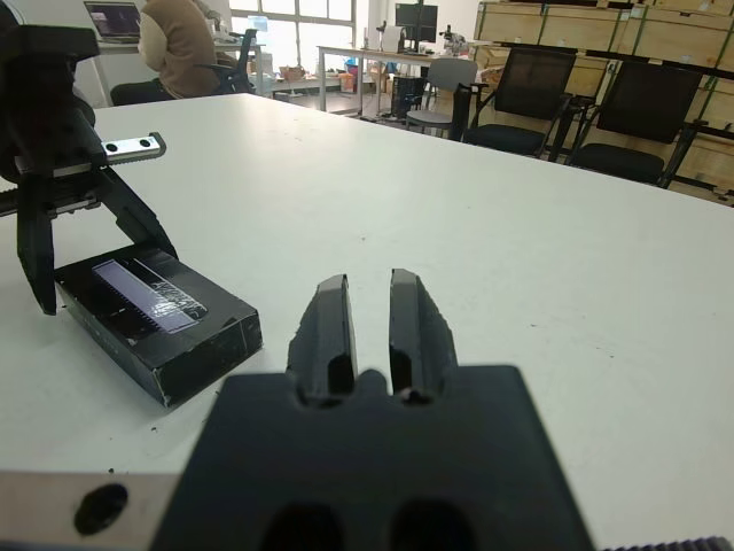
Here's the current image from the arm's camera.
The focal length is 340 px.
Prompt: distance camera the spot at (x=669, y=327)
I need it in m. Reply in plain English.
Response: The spot at (x=669, y=327) appears at a camera distance of 0.230 m.

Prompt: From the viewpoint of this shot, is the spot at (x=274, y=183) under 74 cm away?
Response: Yes.

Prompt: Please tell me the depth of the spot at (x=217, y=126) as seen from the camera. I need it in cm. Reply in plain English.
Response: The camera is separated from the spot at (x=217, y=126) by 57.7 cm.

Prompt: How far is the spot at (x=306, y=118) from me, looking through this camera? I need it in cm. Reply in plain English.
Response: Looking through the camera, the spot at (x=306, y=118) is about 67.1 cm away.

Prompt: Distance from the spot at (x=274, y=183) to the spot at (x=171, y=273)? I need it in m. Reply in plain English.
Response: The spot at (x=171, y=273) and the spot at (x=274, y=183) are 0.226 m apart.

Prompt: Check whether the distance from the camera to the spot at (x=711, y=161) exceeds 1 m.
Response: Yes.

